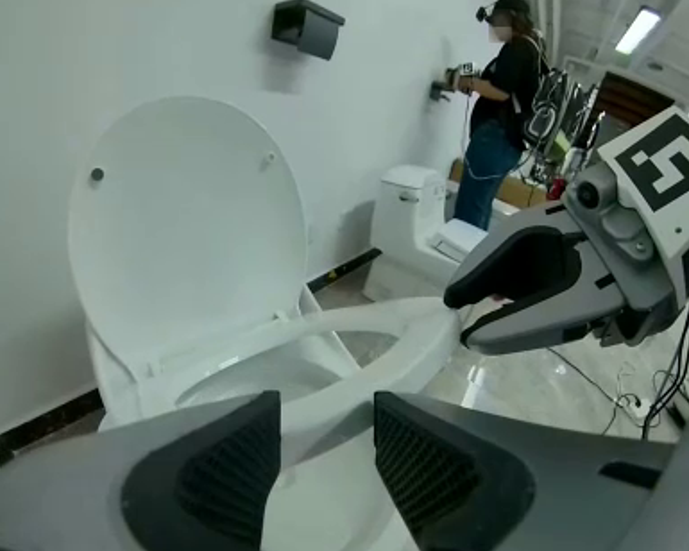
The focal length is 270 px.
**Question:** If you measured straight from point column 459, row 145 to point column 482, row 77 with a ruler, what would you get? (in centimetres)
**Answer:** 110.4

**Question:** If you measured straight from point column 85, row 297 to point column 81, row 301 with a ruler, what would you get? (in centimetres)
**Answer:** 0.7

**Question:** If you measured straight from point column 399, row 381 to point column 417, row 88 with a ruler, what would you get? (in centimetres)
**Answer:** 156.2

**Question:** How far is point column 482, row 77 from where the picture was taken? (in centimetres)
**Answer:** 109.6

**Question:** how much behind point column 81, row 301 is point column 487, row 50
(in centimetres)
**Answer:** 151.3

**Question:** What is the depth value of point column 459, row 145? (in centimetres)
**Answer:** 214.6

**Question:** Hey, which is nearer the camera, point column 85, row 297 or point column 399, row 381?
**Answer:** point column 399, row 381

